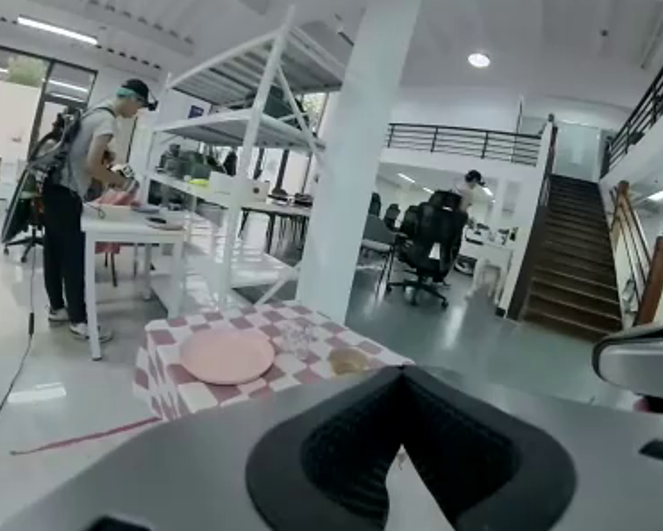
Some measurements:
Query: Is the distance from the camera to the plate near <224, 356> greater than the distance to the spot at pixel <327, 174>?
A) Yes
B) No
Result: B
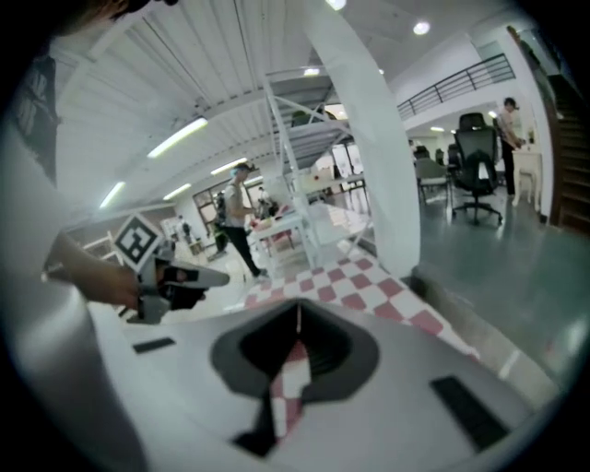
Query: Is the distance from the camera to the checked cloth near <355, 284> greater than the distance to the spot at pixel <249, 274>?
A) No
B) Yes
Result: A
